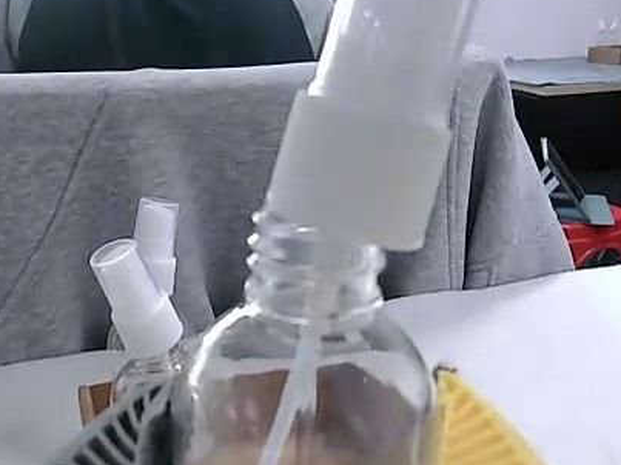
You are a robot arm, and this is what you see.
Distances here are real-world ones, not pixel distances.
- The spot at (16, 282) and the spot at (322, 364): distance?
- 36.4 cm
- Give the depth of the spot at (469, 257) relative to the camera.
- 52.5 cm
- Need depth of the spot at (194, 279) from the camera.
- 45.4 cm
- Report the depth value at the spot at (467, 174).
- 49.3 cm
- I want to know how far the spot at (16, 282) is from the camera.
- 41.2 cm
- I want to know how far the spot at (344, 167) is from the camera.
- 8.9 cm
